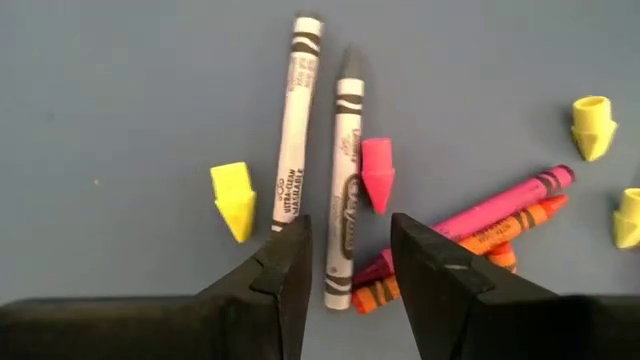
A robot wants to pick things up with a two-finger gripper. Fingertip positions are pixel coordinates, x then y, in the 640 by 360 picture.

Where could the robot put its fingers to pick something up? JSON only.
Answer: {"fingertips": [[562, 140], [614, 115]]}

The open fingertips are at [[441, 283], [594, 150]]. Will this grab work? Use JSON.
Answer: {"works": false, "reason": "blocked"}

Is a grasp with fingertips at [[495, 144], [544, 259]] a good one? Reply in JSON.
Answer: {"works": true}

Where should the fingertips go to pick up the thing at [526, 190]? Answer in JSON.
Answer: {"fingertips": [[486, 152], [533, 285]]}

